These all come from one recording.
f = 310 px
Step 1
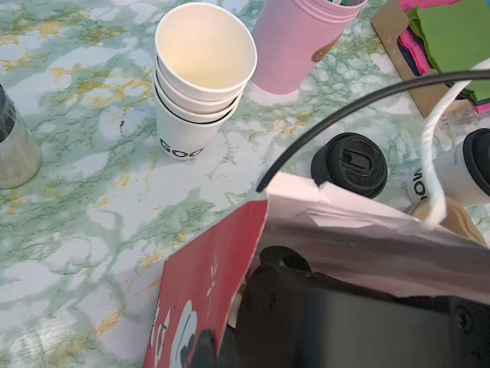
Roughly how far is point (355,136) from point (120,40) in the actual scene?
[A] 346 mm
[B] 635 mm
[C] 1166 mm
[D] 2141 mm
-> A
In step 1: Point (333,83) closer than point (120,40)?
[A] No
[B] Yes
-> A
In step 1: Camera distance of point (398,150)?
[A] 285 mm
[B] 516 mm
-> B
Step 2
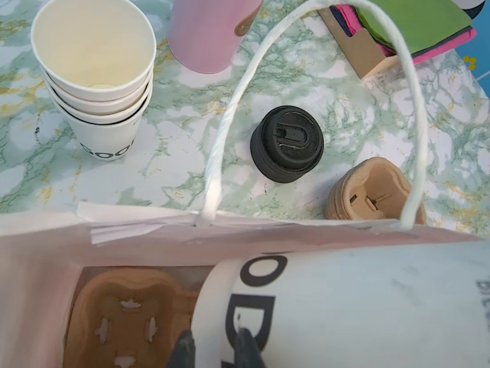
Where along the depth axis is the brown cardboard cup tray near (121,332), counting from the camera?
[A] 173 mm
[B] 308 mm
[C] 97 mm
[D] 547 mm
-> B
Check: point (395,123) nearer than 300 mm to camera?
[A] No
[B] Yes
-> A
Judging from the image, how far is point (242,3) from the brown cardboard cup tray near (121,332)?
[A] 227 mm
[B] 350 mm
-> B
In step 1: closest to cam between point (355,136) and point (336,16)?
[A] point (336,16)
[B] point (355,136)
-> A
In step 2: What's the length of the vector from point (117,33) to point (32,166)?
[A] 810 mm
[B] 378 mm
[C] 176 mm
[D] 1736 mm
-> C
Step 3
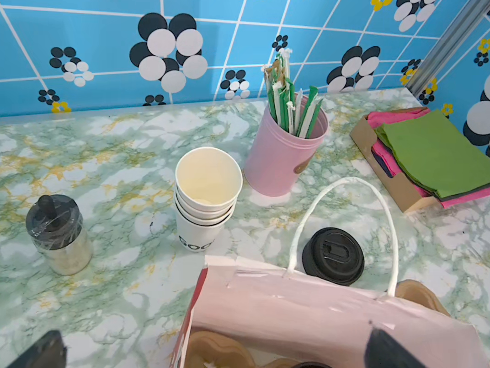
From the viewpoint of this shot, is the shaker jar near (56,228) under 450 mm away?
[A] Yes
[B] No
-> A
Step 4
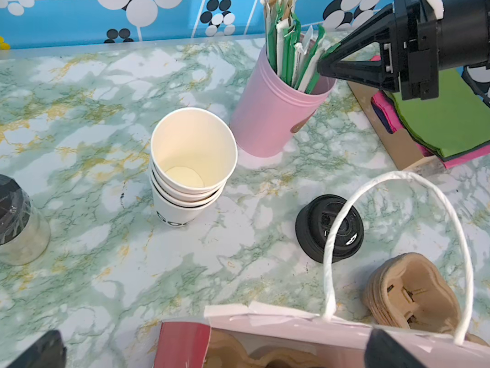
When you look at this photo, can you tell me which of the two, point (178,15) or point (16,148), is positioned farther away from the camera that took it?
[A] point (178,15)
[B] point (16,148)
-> A
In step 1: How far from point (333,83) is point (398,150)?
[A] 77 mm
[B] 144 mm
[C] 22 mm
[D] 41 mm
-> B
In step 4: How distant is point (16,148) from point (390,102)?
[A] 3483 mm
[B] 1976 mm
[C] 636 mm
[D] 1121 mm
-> C
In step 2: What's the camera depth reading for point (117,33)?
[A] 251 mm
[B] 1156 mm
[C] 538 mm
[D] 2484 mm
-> A
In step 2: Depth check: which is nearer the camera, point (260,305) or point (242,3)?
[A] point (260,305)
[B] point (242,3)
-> A
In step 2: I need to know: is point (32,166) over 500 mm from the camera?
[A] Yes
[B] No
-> B
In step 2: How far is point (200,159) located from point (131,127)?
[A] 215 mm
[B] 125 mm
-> B
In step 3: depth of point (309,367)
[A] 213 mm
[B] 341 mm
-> B
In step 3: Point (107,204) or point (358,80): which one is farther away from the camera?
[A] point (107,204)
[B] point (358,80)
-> B
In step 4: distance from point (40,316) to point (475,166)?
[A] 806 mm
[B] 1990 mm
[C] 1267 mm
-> A
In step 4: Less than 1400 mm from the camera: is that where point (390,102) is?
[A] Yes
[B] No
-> A
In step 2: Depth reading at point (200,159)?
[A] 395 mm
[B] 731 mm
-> A
